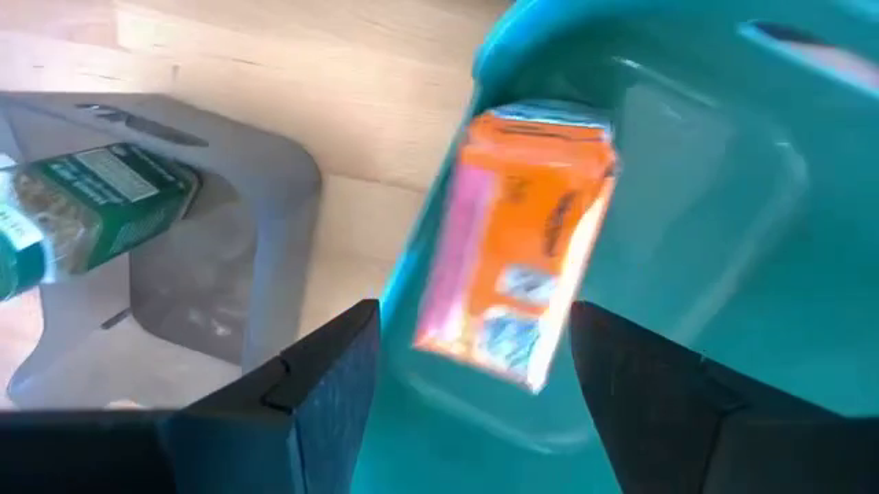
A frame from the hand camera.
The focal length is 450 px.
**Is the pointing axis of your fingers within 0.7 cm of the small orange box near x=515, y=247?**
No.

